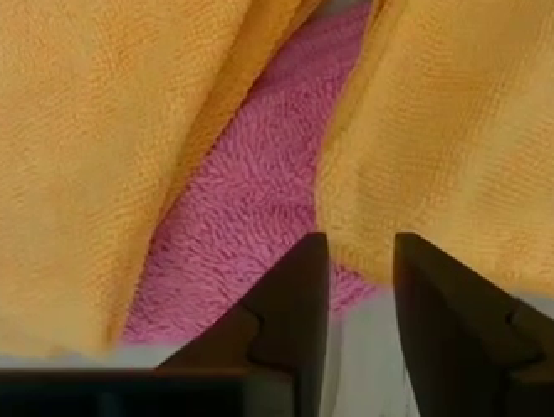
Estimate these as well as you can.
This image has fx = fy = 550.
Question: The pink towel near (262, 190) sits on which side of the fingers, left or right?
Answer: The answer is left.

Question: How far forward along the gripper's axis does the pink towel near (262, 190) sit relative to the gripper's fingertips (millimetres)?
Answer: About 51 millimetres.

